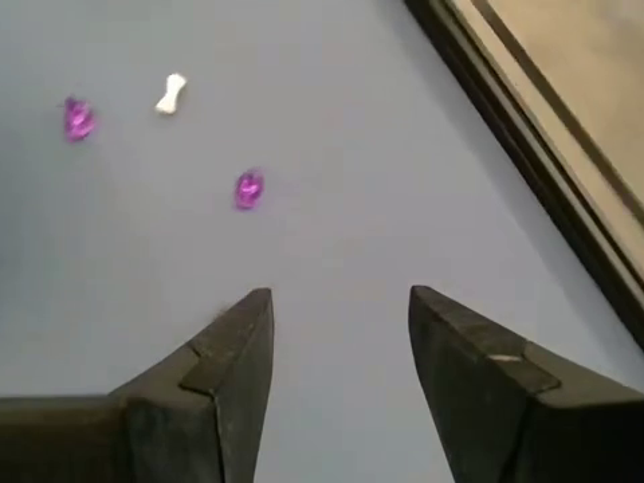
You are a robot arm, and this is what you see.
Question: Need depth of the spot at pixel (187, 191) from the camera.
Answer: Roughly 0.237 meters

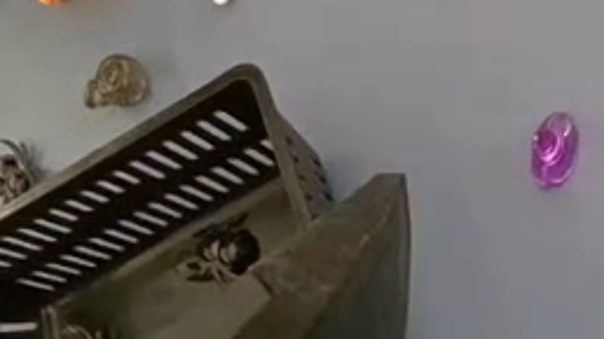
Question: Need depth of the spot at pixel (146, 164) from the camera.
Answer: Roughly 0.267 meters

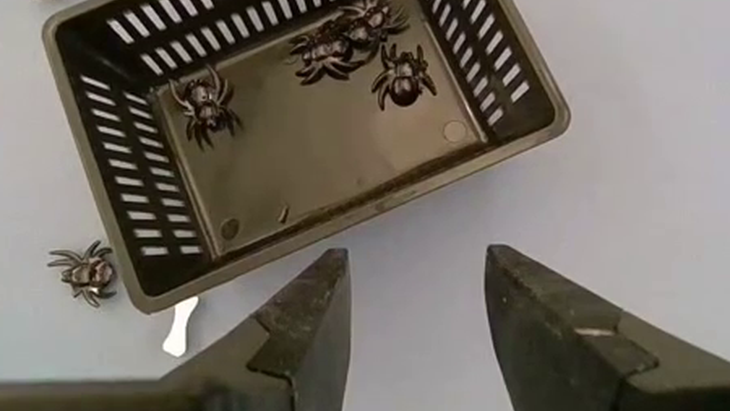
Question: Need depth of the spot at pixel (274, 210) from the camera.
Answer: Roughly 0.226 meters

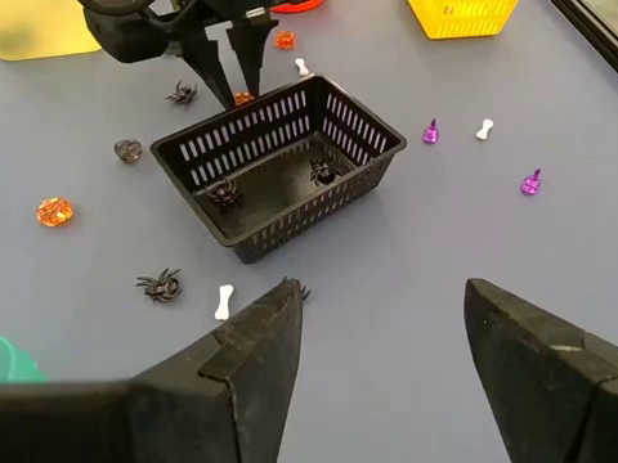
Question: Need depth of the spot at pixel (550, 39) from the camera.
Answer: Roughly 0.482 meters

